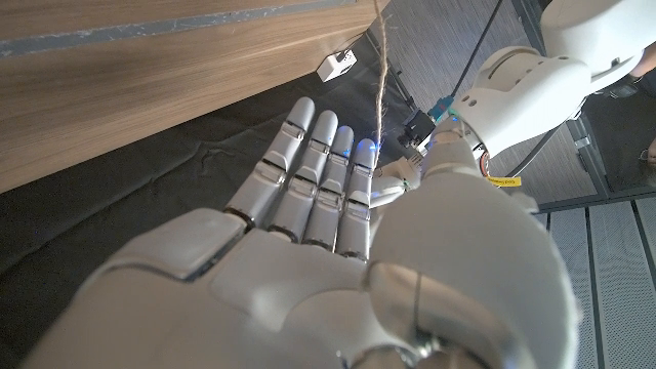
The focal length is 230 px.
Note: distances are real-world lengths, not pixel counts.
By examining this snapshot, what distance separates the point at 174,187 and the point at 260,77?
31.7 cm

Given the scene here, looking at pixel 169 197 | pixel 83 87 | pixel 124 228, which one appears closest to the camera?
pixel 83 87

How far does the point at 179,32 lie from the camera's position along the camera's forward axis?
315mm

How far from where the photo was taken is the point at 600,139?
1.349m

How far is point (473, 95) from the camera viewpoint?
0.247m

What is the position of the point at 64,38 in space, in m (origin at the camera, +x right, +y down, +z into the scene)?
(-0.273, -0.145, 0.233)

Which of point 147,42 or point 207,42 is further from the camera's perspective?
point 207,42

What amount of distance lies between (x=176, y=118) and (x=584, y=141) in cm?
210.2

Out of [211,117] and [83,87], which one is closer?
[83,87]

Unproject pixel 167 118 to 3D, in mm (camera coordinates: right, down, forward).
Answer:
(-337, -140, 467)

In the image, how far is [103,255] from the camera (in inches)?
15.67

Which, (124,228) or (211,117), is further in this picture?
(211,117)

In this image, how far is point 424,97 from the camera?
204.5 cm

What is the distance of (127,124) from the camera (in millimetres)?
404

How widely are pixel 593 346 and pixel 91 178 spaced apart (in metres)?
1.792

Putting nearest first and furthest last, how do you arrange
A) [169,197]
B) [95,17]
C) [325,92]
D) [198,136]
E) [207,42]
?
[95,17]
[207,42]
[169,197]
[198,136]
[325,92]

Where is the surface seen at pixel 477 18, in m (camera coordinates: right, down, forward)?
(0.985, -1.088, 1.547)

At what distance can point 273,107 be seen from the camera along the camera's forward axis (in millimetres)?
678

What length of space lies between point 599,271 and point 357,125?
1506 millimetres

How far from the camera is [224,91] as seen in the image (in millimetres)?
527

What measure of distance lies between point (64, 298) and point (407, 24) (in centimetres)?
228.6

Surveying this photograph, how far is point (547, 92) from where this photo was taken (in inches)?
8.53

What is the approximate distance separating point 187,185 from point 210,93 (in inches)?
7.45
